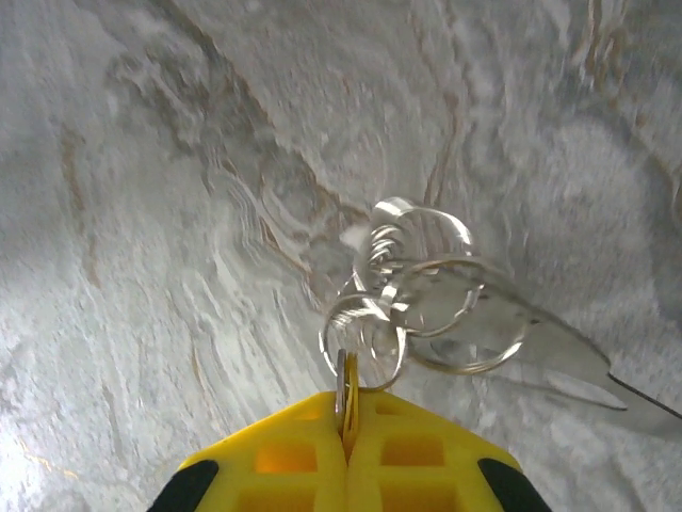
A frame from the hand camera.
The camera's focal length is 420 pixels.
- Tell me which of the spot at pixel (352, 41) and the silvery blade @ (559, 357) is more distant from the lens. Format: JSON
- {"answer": "spot at pixel (352, 41)"}
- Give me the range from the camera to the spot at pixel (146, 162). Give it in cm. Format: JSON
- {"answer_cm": 26.3}
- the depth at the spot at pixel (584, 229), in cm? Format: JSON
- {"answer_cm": 19.6}
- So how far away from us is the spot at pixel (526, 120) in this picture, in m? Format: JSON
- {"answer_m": 0.214}
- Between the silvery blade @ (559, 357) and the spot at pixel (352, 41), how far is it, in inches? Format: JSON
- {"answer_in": 8.2}
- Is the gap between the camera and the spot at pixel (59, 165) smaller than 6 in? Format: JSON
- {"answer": false}
